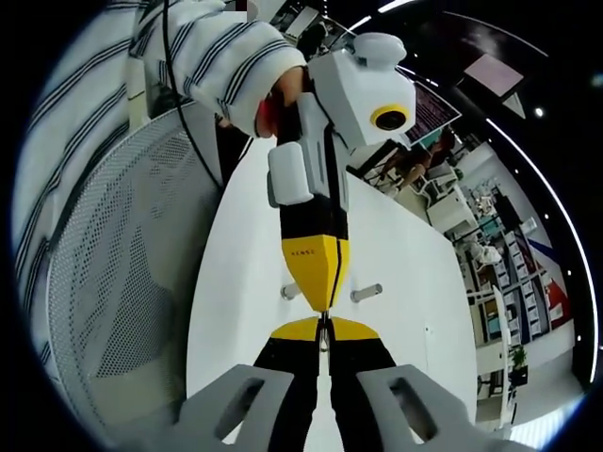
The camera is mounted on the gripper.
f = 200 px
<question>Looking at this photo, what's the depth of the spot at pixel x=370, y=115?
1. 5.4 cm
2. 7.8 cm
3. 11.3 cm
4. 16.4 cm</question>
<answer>3.</answer>
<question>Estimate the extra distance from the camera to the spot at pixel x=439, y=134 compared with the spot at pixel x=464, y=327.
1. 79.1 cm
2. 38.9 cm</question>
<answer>1.</answer>
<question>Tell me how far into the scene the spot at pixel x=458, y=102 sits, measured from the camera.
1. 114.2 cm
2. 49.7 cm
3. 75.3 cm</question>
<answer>1.</answer>
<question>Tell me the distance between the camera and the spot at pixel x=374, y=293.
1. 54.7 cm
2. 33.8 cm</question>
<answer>2.</answer>
